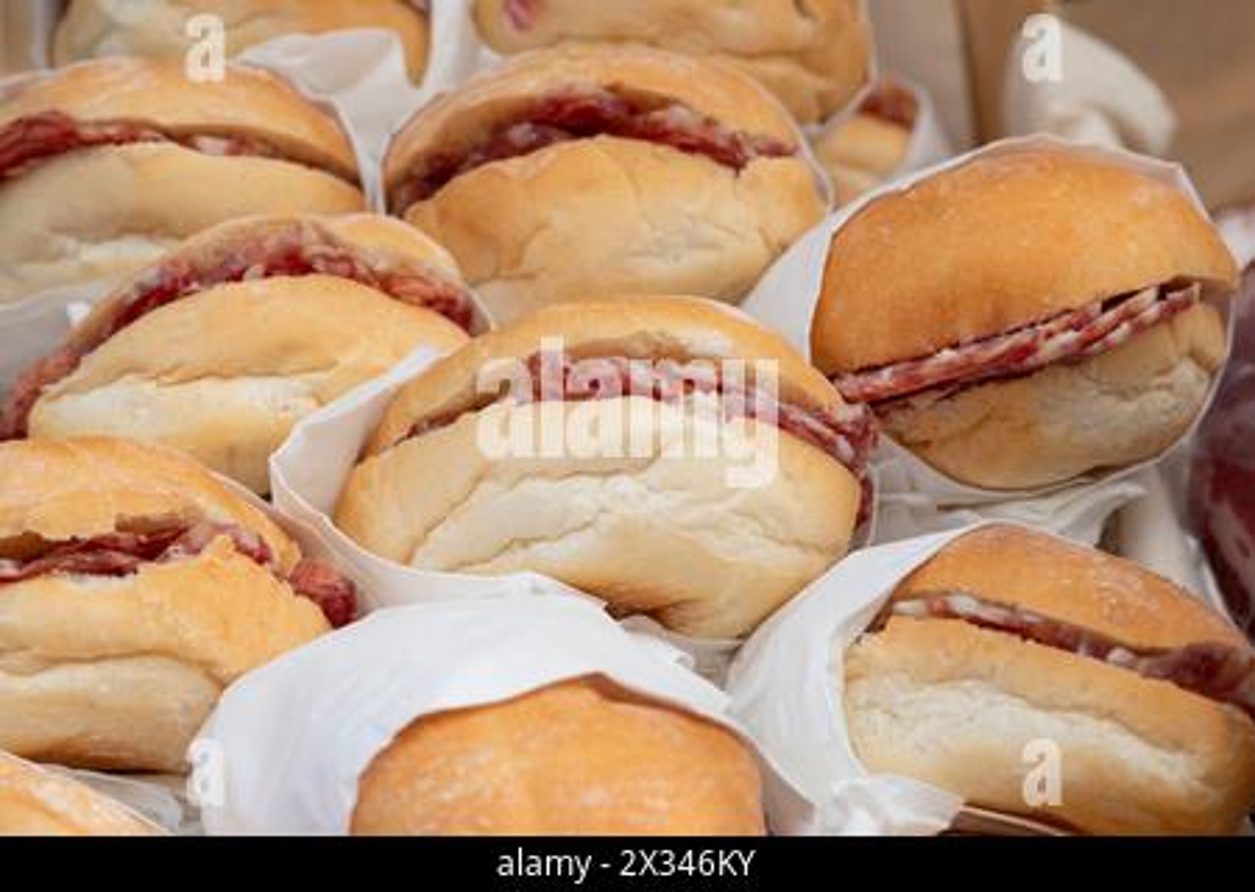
Looking at the cured meat filling at (676,388) and the spot at pixel (1183,483), what sits nearer the lens is the cured meat filling at (676,388).
The sandwich at (623,461) and the cured meat filling at (676,388) sit about 2.1 centimetres from each other.
Measured from the camera, the sandwich at (623,461) is 67.1 centimetres away.
The depth at the spot at pixel (617,511) is 67.1 centimetres.
The spot at pixel (617,511) lies at a distance from the spot at pixel (843,689) of about 6.2 centimetres.
Relative to the camera, the spot at pixel (271,714) sits at a depth of 62.8 centimetres.
The depth of the spot at pixel (843,689) is 66.6 centimetres.
